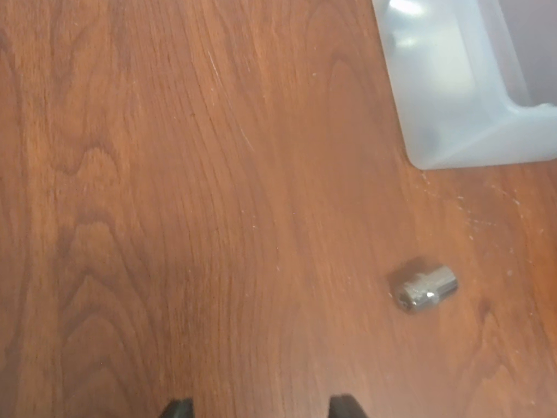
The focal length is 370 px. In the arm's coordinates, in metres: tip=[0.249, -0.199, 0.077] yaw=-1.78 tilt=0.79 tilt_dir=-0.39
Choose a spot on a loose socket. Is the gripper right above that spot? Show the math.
Loose socket: pixel (426, 288)
Where the gripper would land: (237, 374)
Offset right in the image ~ 0.087 m
Offset up in the image ~ 0.034 m
Image right, in the arm's axes = (cos(yaw), sin(yaw)) = (cos(-1.78), sin(-1.78)) = (-0.208, -0.978)
Image up, in the arm's axes = (-sin(yaw), cos(yaw)) = (0.978, -0.208)
Move = offset right * image right + offset up * image up = 0.087 * (-0.208, -0.978) + 0.034 * (0.978, -0.208) = (0.015, -0.092) m
Target = tip + move = (0.249, -0.199) + (0.015, -0.092) = (0.264, -0.291) m
Distance to move = sqrt(0.015**2 + (-0.092)**2) = 0.093 m
Lined up (within 0.02 m)? 0.093 >= 0.02, so no
